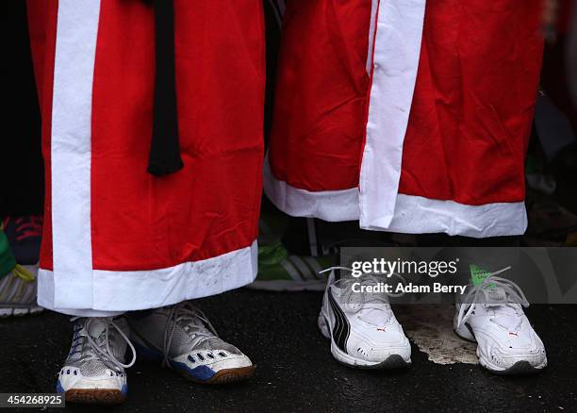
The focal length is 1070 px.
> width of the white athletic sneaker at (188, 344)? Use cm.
9 cm
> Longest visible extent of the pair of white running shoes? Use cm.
33 cm
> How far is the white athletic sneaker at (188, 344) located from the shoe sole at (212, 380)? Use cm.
7 cm
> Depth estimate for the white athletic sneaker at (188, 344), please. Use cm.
157 cm
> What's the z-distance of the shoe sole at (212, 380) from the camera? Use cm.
153 cm
